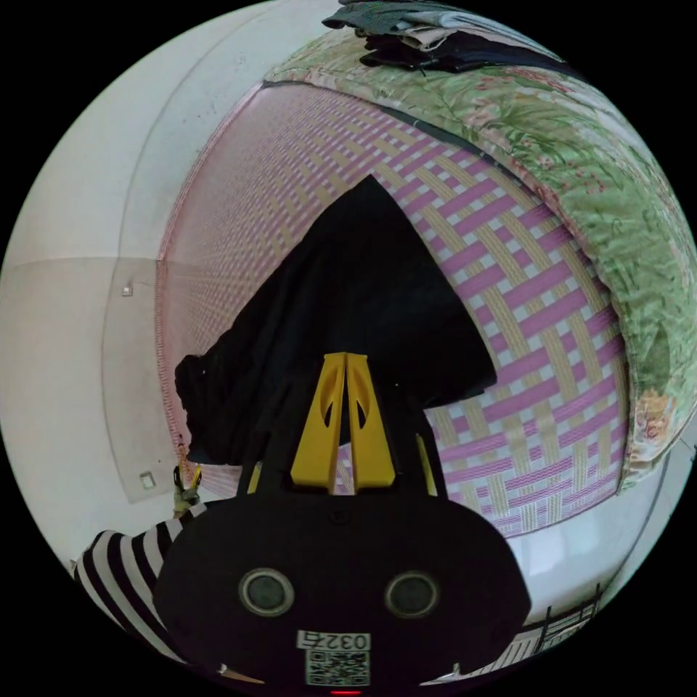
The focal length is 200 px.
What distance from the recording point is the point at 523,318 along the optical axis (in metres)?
0.114

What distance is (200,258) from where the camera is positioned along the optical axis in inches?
19.38

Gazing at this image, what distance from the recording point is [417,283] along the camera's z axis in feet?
0.510

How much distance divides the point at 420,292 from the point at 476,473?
0.521ft

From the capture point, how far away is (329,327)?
20.9 centimetres

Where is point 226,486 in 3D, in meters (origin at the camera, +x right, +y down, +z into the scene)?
(-0.356, 0.385, 0.468)

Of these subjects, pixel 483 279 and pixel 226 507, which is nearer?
pixel 226 507

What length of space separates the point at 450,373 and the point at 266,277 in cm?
27.1

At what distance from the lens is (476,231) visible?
12.7 centimetres

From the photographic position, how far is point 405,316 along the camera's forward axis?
6.41 inches

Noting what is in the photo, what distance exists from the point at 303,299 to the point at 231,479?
0.508m

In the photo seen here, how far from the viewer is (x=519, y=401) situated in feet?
0.384

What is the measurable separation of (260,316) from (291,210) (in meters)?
0.162

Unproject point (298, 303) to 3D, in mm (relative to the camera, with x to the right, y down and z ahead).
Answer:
(-57, -60, 228)

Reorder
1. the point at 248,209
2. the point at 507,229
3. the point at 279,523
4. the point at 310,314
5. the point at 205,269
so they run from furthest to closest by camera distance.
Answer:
the point at 205,269
the point at 248,209
the point at 310,314
the point at 507,229
the point at 279,523

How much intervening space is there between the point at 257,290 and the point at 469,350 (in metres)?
0.295

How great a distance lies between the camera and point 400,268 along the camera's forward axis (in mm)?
163

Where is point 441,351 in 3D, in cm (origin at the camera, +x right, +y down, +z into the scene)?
(7.3, -0.4, 14.8)

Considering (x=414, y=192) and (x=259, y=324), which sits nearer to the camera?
(x=414, y=192)

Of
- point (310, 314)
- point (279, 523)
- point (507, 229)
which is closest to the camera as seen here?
point (279, 523)

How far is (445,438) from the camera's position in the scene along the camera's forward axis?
15.1 centimetres

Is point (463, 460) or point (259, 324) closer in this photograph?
point (463, 460)

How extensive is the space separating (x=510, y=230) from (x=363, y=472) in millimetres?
189
